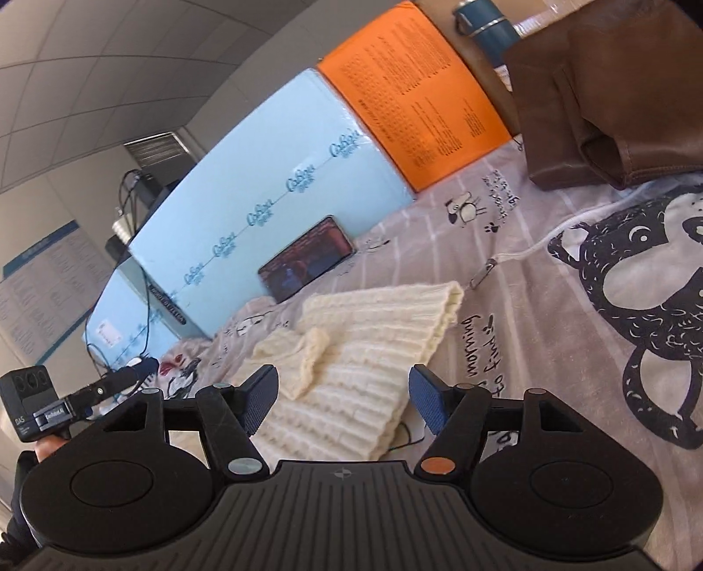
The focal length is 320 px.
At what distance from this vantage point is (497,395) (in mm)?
139

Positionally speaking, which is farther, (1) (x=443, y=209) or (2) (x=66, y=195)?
(2) (x=66, y=195)

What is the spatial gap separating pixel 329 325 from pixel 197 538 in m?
0.264

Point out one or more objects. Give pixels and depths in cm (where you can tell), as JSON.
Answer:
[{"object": "sweater", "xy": [364, 346], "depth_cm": 23.3}, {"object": "white cord", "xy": [515, 255]}]

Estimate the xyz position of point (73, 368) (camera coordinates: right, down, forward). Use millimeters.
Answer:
(-1888, 533, 1707)

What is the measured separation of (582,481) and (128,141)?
4.288 meters

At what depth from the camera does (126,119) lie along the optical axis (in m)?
2.542

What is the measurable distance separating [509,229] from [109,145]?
3.933m

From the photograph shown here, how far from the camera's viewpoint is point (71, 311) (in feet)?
6.118

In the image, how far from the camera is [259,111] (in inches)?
17.57

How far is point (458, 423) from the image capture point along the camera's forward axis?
0.072m

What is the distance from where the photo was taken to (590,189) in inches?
7.75

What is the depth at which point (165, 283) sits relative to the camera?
0.576m

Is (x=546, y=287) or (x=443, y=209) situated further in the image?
(x=443, y=209)

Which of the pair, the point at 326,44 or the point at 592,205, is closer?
the point at 592,205

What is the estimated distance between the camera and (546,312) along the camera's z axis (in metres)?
0.155

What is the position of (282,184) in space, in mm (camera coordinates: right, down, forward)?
(-92, -172, 496)

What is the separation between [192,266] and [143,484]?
1.878 ft
